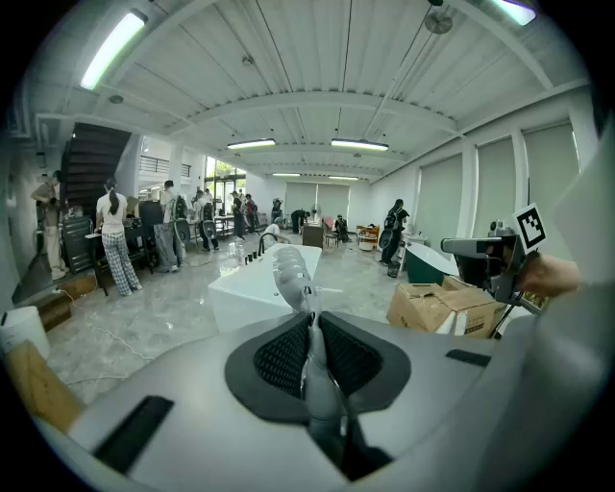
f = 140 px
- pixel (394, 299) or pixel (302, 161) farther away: Pixel (302, 161)
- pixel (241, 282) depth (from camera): 4ft
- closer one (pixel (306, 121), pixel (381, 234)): Pixel (306, 121)
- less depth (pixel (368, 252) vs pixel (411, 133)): Pixel (411, 133)
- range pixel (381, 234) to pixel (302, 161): 12ft
